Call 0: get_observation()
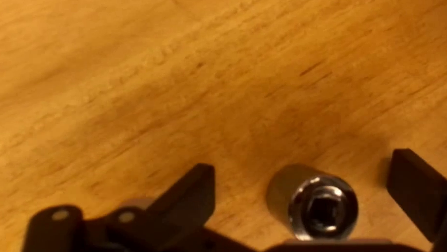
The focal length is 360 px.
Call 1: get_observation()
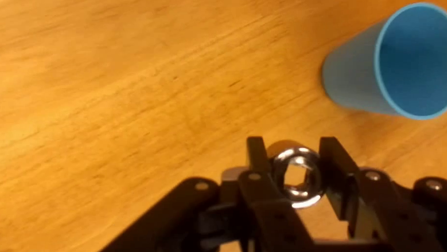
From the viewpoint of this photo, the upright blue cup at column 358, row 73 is 239 millimeters away.
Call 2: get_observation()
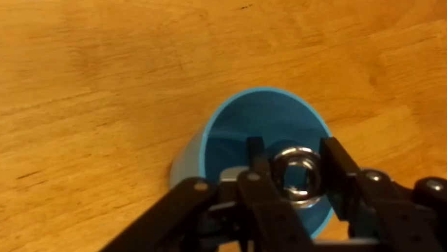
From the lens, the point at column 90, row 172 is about 207 millimeters away.
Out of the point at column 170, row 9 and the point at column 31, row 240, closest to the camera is the point at column 31, row 240.
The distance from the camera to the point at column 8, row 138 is 195 millimeters.
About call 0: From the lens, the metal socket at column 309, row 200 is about 123 millimeters away.
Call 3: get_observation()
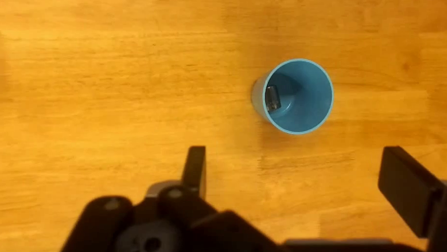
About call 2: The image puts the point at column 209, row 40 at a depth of 260 millimeters.
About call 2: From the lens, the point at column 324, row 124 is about 178 millimeters away.
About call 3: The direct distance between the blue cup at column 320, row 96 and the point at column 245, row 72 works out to 97 millimeters.
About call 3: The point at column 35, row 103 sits 391 millimeters from the camera.
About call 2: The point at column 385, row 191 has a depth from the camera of 117 millimeters.
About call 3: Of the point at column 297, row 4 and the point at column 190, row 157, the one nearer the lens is the point at column 190, row 157.
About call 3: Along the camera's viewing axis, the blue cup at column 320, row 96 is 382 millimeters out.
